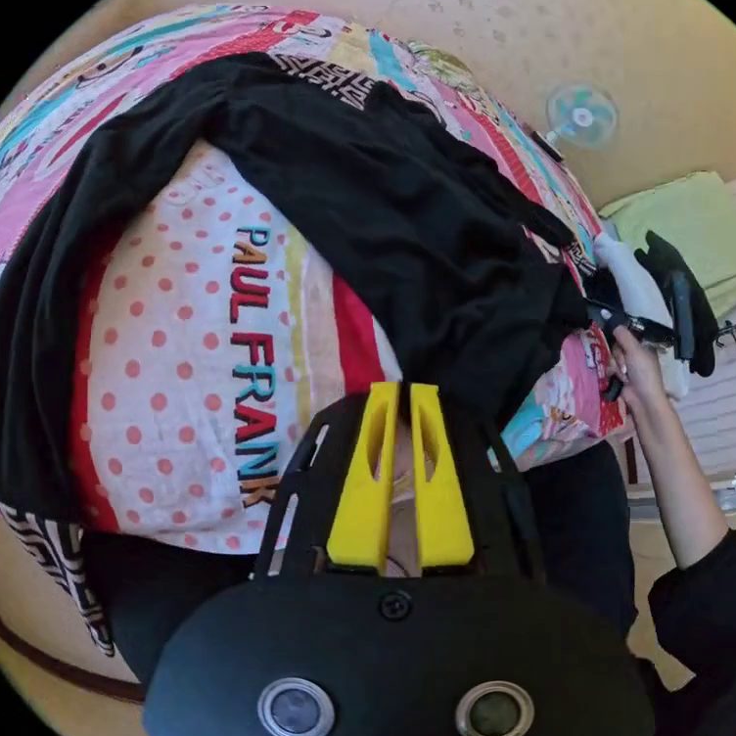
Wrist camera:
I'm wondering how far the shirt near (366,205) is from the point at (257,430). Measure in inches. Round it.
7 in

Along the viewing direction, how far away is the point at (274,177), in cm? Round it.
18 cm

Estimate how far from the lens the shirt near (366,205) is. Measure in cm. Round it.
20 cm

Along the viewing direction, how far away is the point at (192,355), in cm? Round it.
12 cm

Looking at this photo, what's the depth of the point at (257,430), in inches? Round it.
5 in

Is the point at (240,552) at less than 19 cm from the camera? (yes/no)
yes

